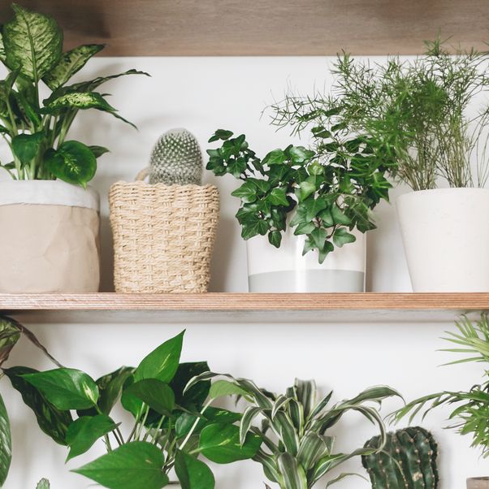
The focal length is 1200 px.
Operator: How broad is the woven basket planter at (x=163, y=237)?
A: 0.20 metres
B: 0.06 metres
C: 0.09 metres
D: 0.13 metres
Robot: D
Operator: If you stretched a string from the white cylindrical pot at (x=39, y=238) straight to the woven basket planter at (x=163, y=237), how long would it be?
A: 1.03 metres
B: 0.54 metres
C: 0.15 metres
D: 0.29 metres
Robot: C
